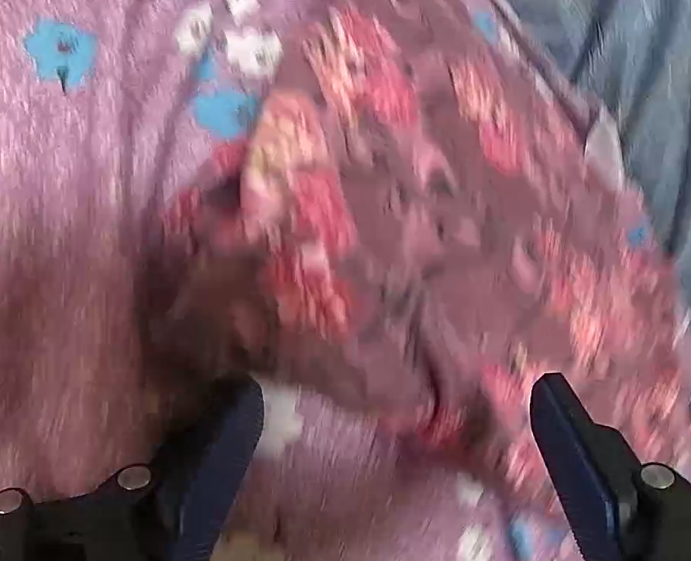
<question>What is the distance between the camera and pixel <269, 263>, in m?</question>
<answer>I'd say 0.113 m.</answer>
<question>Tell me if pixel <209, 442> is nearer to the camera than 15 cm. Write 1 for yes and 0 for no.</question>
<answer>1</answer>
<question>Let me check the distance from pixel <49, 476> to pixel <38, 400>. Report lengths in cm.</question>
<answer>I get 1.6 cm.</answer>
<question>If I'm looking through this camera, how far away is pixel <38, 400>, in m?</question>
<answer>It's about 0.080 m away.</answer>
